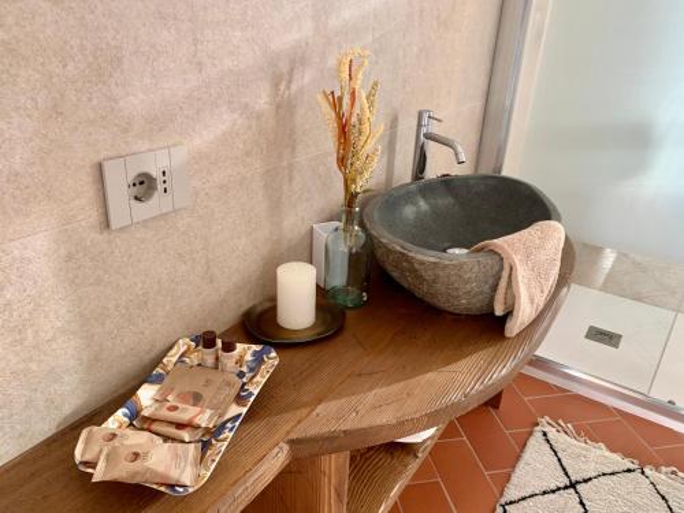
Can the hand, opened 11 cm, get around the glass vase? yes
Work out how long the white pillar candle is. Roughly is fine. approx. 11 cm
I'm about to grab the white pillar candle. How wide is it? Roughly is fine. approx. 6 cm
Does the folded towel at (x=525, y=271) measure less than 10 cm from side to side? no
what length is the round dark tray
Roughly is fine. approx. 16 cm
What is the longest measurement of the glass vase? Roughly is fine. approx. 17 cm
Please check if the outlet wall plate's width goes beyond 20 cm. no
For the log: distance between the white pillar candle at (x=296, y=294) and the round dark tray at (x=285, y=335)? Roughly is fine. approx. 7 cm
